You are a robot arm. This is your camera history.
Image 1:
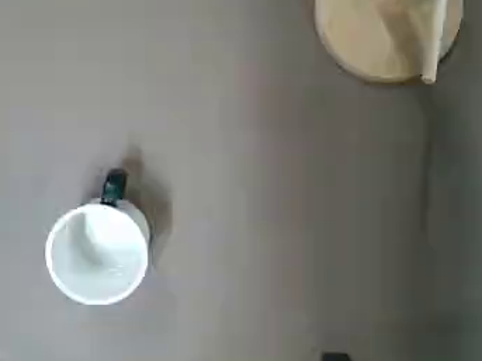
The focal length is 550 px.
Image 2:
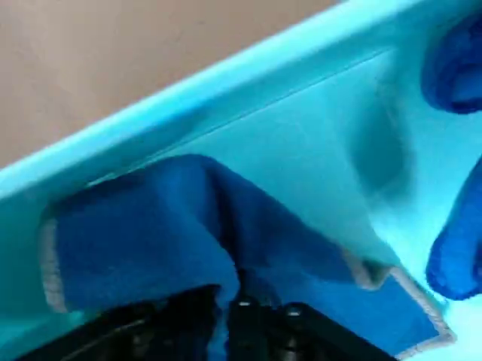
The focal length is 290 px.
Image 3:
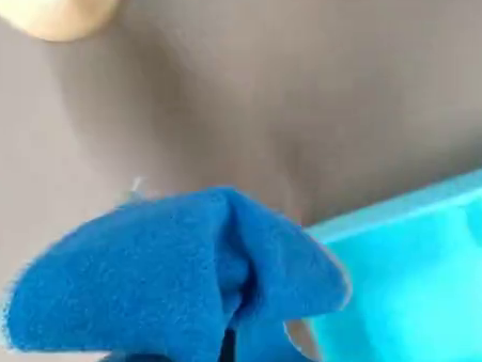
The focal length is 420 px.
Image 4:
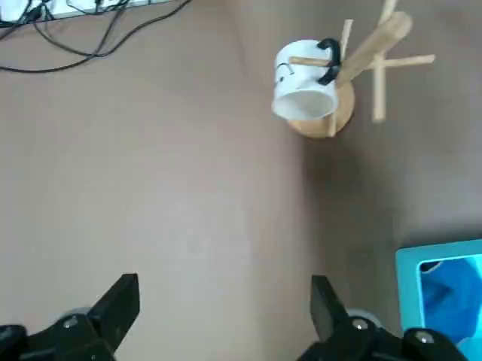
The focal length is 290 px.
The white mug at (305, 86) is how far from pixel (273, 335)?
53.3 cm
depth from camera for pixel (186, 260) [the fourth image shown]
63.9 cm
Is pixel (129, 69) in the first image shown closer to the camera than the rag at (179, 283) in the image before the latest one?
nope
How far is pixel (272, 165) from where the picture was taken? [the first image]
58.8 cm
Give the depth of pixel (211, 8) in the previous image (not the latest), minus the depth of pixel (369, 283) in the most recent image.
-22.6 cm
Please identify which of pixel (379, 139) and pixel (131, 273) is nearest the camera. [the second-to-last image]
pixel (131, 273)
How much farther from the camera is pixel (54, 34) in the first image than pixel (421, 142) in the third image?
14.7 cm
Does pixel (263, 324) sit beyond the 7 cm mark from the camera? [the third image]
yep
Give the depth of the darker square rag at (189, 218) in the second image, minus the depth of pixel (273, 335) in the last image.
-52.3 cm
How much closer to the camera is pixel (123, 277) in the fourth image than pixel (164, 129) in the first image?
43.7 cm
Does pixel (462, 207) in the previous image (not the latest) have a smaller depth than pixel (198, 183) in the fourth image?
yep
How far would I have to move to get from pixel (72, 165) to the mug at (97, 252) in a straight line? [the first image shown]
9.8 cm
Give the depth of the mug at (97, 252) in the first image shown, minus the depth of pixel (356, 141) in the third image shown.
17.5 cm
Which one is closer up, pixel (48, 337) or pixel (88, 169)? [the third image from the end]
pixel (88, 169)
